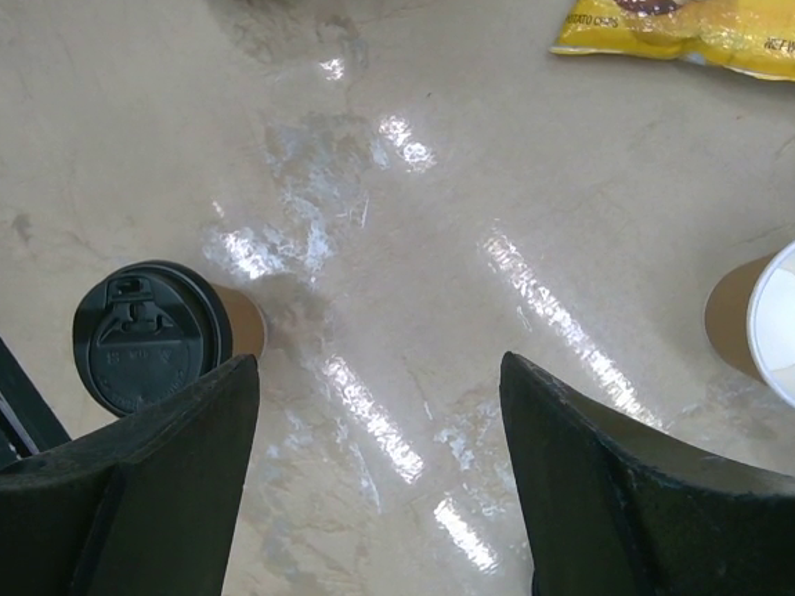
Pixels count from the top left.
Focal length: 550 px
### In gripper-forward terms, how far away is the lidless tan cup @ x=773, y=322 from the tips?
0.105 meters

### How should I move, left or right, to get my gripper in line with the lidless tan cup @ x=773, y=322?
right

